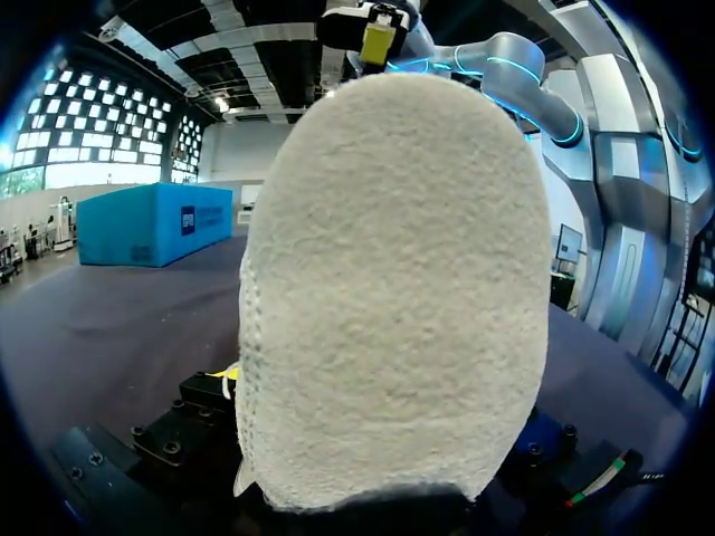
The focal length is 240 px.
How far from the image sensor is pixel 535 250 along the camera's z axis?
0.038 m

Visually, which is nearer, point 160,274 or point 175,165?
point 160,274

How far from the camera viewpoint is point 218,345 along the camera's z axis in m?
0.150

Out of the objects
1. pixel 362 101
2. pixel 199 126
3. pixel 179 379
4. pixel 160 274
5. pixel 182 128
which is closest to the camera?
pixel 362 101

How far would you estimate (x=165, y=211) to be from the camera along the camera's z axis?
0.289 meters

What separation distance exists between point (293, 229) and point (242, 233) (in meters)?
0.732

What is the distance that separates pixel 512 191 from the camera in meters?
0.037

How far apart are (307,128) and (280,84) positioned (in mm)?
6670

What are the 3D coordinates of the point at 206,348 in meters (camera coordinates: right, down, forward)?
(-0.109, 0.055, 0.142)

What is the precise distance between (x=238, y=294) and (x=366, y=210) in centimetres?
24.8

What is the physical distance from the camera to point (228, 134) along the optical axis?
17.883 feet

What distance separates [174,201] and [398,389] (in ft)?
1.476

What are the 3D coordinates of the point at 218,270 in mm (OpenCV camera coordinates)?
(-207, -4, 316)

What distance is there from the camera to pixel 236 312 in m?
0.204

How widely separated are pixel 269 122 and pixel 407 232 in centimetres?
781.9

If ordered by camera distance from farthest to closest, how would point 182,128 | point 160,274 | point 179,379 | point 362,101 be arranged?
point 182,128, point 160,274, point 179,379, point 362,101

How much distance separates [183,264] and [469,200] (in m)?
0.425

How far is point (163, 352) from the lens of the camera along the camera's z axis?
0.124 metres

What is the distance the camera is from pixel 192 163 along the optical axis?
5254 millimetres

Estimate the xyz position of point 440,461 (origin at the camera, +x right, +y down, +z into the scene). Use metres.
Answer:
(0.018, 0.040, 0.036)

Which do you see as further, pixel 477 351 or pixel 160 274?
pixel 160 274

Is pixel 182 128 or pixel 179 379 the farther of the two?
pixel 182 128

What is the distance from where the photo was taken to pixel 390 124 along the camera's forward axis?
37 mm
